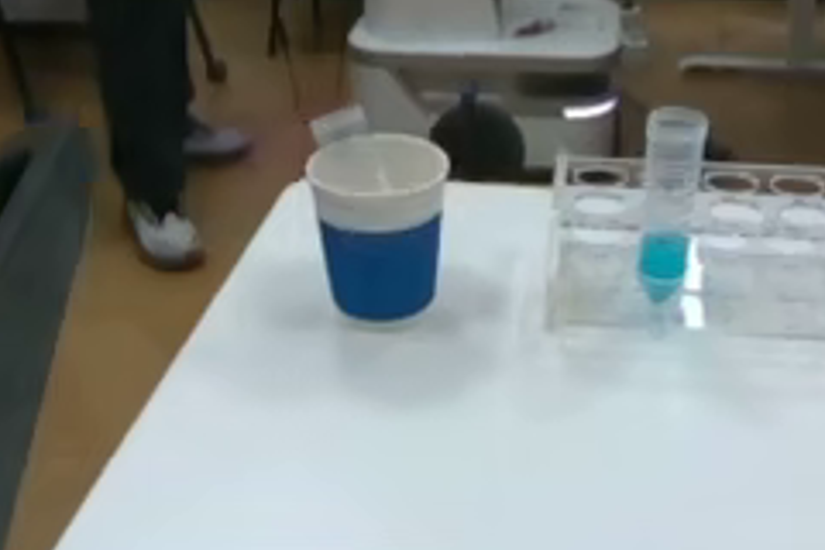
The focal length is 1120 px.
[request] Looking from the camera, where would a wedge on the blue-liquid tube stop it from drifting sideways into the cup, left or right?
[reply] Left.
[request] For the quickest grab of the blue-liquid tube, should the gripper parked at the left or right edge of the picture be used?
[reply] Right.
